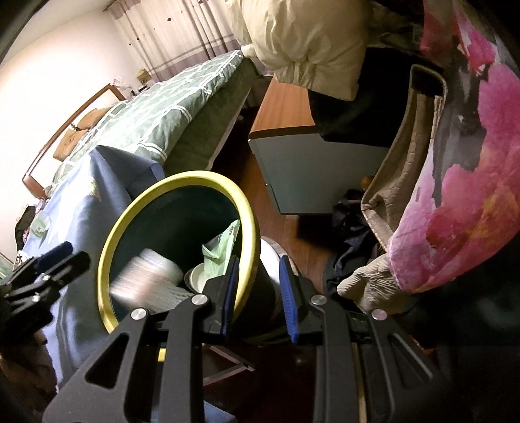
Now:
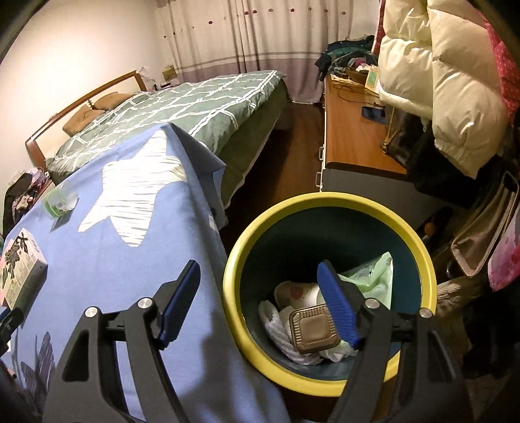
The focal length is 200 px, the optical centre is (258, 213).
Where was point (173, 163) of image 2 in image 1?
[90, 180]
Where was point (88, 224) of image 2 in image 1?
[51, 237]
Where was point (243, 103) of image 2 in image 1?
[197, 92]
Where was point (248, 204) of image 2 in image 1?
hidden
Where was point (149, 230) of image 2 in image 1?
[67, 233]
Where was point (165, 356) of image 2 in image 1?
[58, 302]
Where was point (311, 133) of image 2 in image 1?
hidden
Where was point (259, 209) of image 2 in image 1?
hidden
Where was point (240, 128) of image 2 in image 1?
[196, 117]
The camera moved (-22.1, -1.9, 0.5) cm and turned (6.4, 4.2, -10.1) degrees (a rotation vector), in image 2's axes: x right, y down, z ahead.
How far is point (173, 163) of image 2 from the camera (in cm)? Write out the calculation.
In image 1: (90, 180)
Lens distortion: too large to triangulate
Depth by eye ≈ 26.4 cm
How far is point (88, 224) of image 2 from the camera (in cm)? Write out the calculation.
In image 1: (51, 237)
Lens distortion: too large to triangulate
Depth by eye ≈ 20.6 cm
